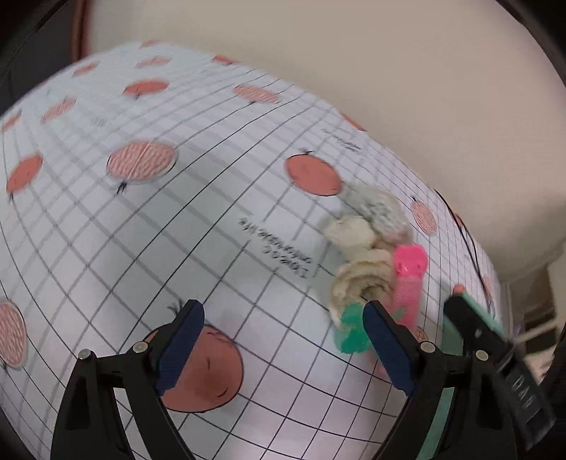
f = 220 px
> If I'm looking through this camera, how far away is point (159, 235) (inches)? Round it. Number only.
5
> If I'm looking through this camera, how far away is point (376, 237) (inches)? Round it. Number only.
6
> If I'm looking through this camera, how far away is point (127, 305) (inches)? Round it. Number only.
4
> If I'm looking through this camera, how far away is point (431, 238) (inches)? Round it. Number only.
10
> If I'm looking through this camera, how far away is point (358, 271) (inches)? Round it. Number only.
5
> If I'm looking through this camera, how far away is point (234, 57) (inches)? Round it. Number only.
12
